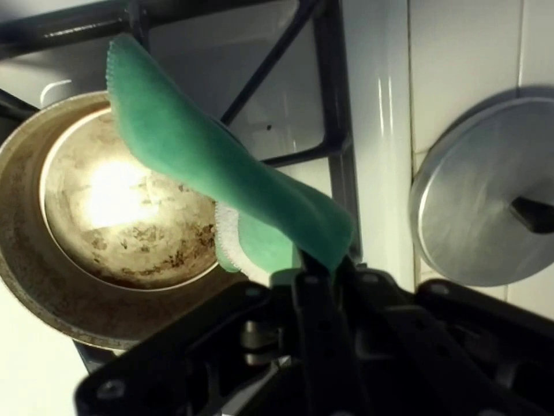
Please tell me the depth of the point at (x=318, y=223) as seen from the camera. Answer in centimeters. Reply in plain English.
Relative to the camera, the point at (x=318, y=223) sits at a depth of 15.0 centimeters.

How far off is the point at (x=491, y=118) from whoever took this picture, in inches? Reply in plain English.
Relative to the camera, the point at (x=491, y=118) sits at a depth of 12.5 inches.

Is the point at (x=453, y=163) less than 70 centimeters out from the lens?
yes

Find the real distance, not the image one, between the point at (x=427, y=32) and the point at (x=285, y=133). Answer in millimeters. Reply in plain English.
The distance from the point at (x=427, y=32) to the point at (x=285, y=133) is 122 millimeters.

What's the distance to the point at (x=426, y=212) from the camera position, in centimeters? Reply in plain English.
From the viewpoint of this photo, the point at (x=426, y=212) is 33.9 centimeters away.

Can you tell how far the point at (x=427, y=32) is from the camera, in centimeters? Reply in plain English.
The point at (x=427, y=32) lies at roughly 30.8 centimeters from the camera.

